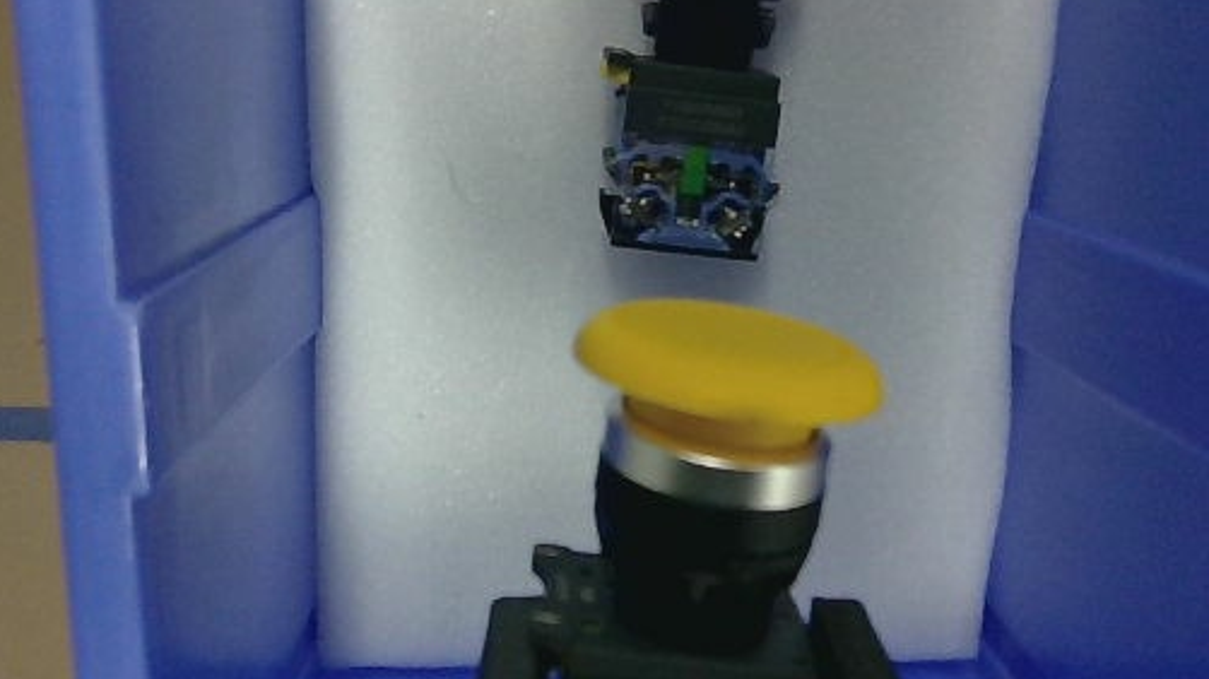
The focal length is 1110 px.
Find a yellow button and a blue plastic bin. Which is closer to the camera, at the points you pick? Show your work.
Yellow button: pixel (709, 359), depth ≈ 14.7 cm
Blue plastic bin: pixel (1174, 581), depth ≈ 20.4 cm
Compare the depths: 14.7 < 20.4
Closer to the camera: yellow button
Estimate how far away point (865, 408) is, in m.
0.146
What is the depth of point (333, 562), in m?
0.268
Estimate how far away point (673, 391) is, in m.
0.144
